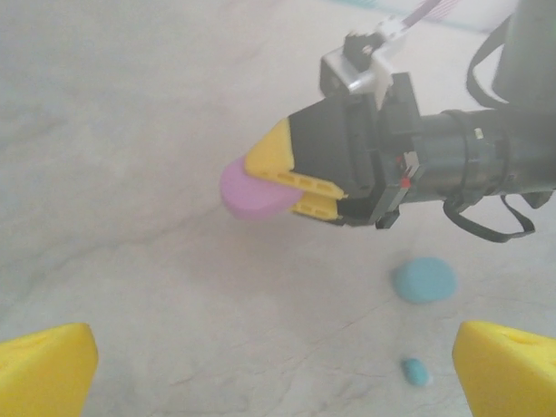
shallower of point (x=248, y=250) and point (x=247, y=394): point (x=247, y=394)
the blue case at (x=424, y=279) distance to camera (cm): 33.0
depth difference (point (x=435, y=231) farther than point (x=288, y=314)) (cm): 11.1
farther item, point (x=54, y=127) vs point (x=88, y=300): point (x=54, y=127)
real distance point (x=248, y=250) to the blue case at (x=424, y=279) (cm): 16.6
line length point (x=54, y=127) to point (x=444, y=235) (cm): 39.9
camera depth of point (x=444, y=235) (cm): 40.4
